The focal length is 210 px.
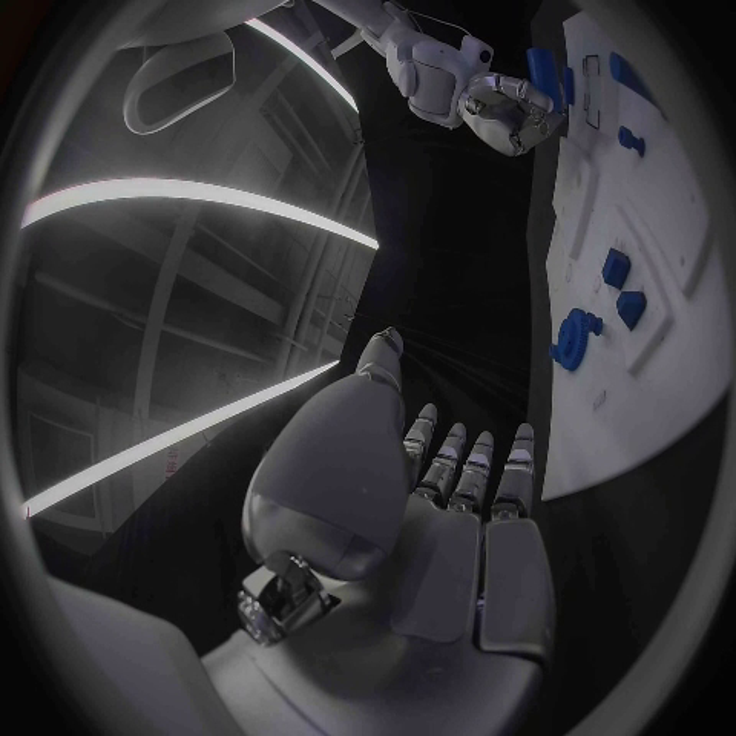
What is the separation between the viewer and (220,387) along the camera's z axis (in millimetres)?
2136

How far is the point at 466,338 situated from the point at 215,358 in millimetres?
2525

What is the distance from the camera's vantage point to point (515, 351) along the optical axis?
101.4 cm

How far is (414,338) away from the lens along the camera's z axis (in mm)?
1397

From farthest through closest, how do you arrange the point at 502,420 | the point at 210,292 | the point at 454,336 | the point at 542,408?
the point at 210,292 > the point at 454,336 > the point at 502,420 > the point at 542,408

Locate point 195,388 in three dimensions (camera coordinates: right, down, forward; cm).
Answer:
(-200.8, 18.1, 189.6)

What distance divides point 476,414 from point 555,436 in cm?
88.6

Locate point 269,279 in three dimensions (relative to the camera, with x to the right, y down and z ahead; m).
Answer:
(-1.260, -0.886, 2.327)

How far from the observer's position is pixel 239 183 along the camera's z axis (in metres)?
1.735

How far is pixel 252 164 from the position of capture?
177.1 centimetres

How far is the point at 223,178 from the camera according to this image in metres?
1.561

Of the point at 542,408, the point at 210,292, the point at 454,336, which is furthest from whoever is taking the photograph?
the point at 210,292

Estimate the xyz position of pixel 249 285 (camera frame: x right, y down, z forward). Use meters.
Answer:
(-1.354, -0.741, 2.031)

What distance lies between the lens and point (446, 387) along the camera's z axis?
3.702 ft

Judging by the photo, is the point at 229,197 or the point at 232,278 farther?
the point at 232,278

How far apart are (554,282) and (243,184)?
2.799m

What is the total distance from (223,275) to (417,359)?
6.659 ft

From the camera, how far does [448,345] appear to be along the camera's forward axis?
1239mm

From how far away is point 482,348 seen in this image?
1129mm

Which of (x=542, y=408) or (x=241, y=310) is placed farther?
(x=241, y=310)

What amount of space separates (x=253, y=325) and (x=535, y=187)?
8.644ft

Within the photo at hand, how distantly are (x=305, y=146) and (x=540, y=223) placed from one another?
3.210 meters
